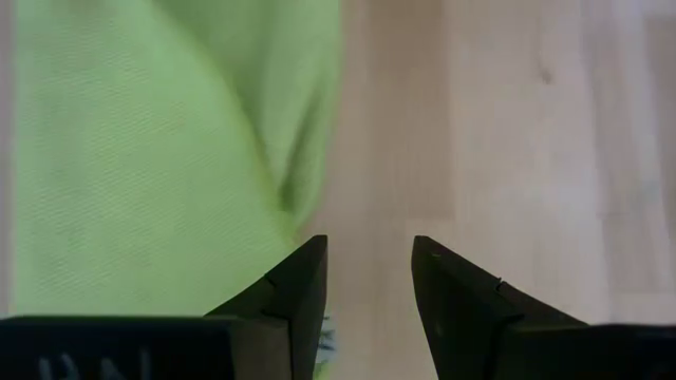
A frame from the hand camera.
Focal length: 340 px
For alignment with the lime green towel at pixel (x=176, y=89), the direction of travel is left.
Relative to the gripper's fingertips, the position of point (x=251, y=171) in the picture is higher.
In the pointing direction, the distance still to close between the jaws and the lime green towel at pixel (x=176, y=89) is 7.3 cm.
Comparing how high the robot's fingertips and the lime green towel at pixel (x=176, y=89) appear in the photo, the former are lower.
